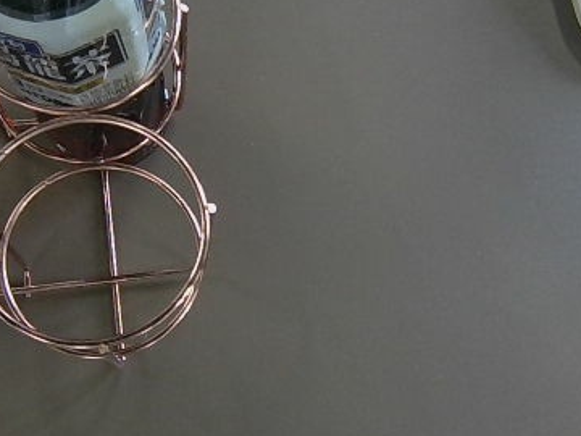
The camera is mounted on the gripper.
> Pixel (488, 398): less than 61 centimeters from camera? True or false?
true
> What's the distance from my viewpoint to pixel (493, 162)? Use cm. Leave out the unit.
43
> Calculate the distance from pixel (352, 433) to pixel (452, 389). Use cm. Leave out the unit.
6
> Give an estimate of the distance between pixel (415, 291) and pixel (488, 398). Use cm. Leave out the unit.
7
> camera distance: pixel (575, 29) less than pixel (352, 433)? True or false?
false
